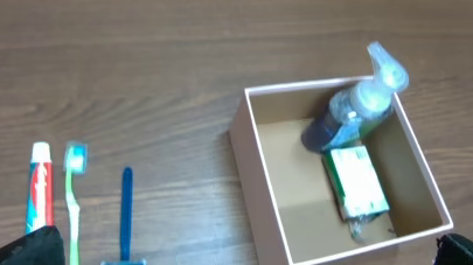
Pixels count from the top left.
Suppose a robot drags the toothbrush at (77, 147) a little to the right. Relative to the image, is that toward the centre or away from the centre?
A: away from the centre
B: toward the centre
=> B
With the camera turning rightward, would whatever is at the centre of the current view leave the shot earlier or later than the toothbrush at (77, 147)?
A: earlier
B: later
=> B
